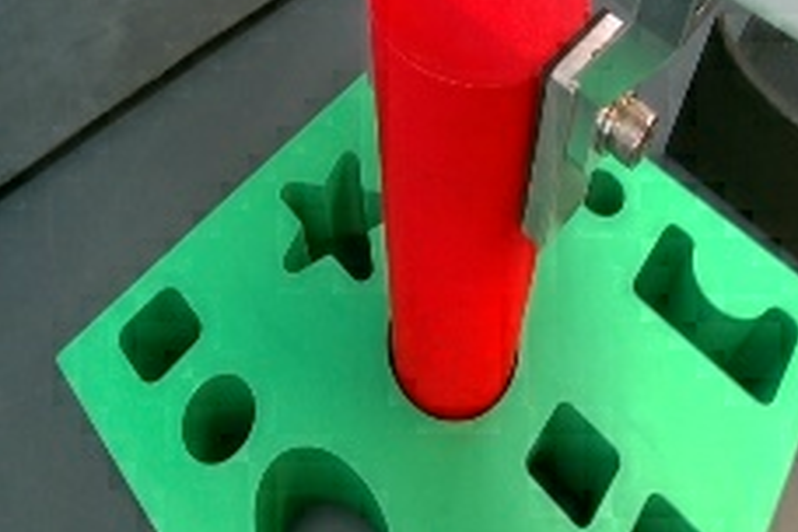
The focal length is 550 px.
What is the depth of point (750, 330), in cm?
23.3
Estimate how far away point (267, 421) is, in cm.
20.1
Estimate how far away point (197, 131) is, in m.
0.33
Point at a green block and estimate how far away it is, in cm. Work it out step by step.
Position in the image: (607, 523)
Edge pixels: (96, 321), (772, 517)
Span in the image = sqrt((772 - 96)^2 + (517 - 321)^2) = 704 px
Physical span: about 26.0 cm
Distance = focal length * physical span / span in the image = 550 * 26.0 / 704 = 20.3 cm
